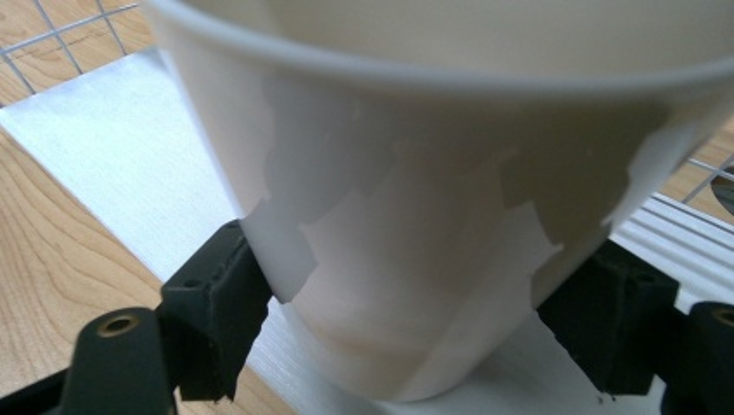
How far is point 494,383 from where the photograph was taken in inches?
4.29

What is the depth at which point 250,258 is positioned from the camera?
0.253 feet

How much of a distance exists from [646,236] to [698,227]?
24 millimetres

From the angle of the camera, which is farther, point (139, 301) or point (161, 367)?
point (139, 301)

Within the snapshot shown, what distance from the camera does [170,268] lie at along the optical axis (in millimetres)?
128

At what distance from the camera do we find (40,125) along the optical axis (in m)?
0.17

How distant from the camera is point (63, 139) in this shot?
16.9 centimetres

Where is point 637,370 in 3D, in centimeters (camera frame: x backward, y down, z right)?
(-6.9, 3.0, 5.1)

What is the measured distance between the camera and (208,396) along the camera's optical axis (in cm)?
6.8

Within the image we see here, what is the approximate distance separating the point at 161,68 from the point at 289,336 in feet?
0.57

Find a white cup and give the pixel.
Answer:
[433,215]

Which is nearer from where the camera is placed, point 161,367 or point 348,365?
point 161,367

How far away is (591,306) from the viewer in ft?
0.24

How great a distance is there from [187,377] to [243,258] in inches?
0.92

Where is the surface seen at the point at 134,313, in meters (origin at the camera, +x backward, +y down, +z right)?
(-0.063, 0.018, -0.039)

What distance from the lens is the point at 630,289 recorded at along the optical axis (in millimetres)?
65

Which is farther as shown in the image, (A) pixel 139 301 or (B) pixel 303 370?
(A) pixel 139 301

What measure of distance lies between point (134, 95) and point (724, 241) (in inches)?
10.61
